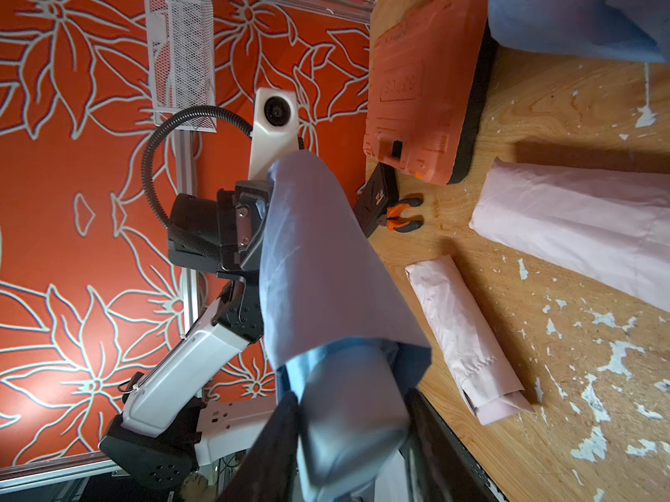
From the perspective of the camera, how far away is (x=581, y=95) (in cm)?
21.1

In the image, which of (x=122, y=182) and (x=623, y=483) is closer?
(x=623, y=483)

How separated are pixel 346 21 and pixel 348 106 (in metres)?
0.187

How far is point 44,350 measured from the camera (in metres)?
0.660

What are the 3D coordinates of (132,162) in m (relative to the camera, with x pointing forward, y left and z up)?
(0.638, 0.438, 0.181)

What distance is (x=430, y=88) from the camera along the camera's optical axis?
32.3 centimetres

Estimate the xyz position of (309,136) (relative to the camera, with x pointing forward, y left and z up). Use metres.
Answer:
(0.715, 0.063, 0.273)

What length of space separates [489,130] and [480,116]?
22 millimetres

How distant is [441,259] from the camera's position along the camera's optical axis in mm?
357

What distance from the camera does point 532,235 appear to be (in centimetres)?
21.0

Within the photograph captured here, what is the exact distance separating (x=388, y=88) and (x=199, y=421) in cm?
54.2

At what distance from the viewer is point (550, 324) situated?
0.242m

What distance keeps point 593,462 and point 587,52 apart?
0.952ft

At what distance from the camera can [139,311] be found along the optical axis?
690 mm

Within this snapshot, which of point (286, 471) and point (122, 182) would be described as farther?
point (122, 182)

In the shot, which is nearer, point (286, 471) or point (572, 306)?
point (286, 471)

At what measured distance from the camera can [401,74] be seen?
0.392m
